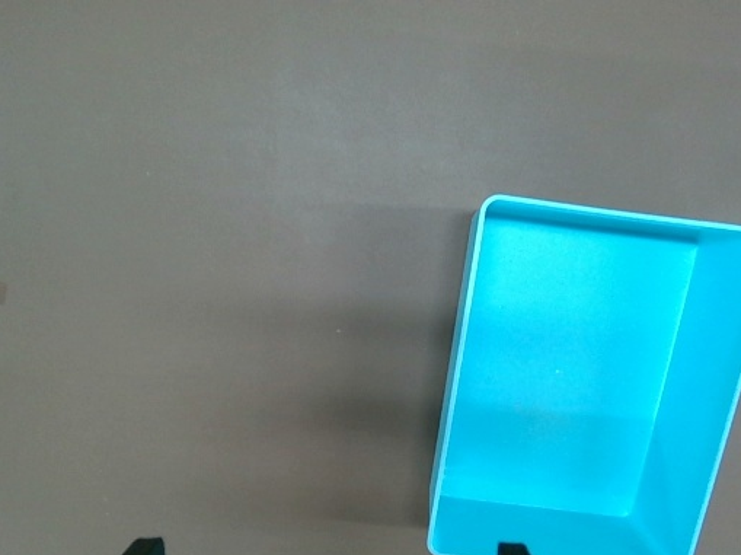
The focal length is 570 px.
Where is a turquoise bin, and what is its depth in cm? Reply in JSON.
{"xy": [607, 328], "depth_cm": 55.7}
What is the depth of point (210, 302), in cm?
56.0
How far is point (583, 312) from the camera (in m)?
0.553
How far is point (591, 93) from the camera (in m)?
0.508
